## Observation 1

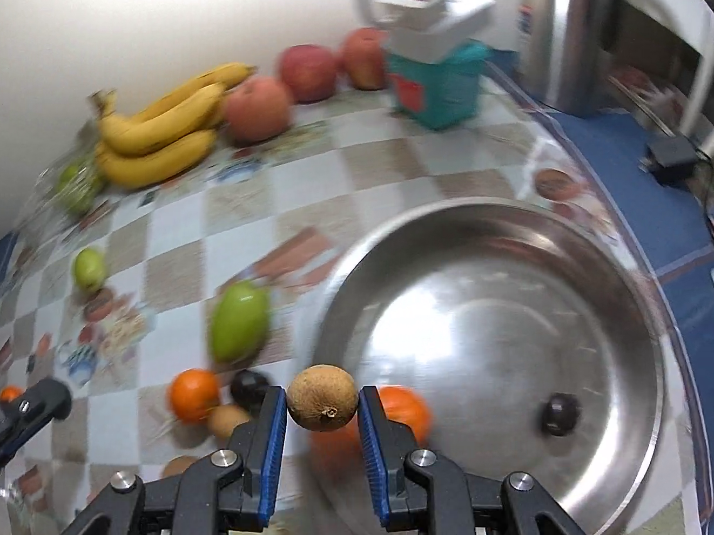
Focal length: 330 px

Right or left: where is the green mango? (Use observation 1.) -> Left.
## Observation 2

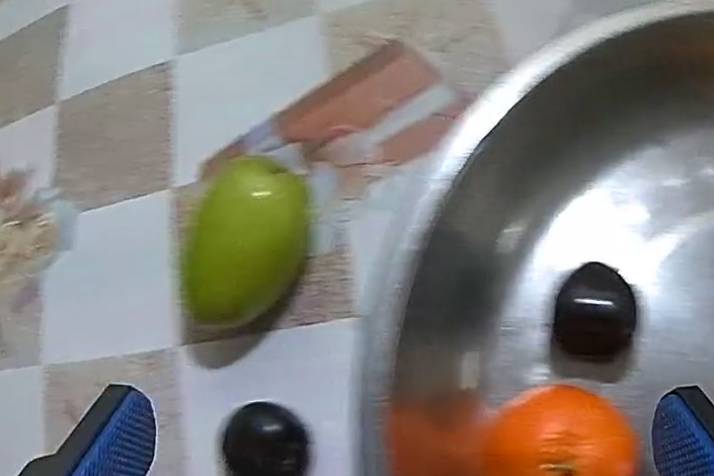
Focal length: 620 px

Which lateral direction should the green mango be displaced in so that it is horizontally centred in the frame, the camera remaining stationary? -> Right.
